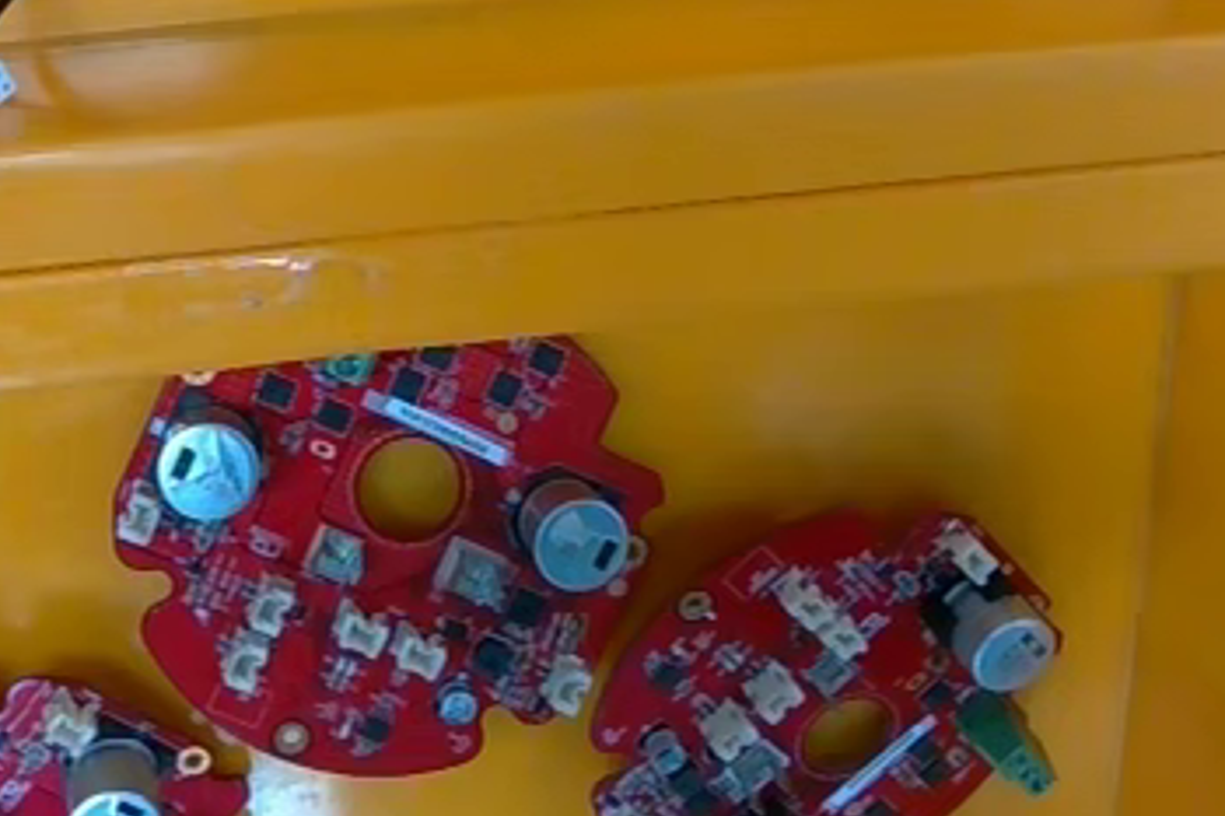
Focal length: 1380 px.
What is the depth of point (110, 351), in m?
0.17
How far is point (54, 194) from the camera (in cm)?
16.1
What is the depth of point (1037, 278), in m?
0.17
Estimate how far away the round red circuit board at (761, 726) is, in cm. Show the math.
True size: about 9.0 cm
Edge pixels: (597, 798), (1046, 601)
Size in the image = sqrt((1046 - 597)^2 + (798 - 601)^2) = 490 px
Depth = focal length * true size / size in the image = 1380 * 9.0 / 490 = 25.3 cm
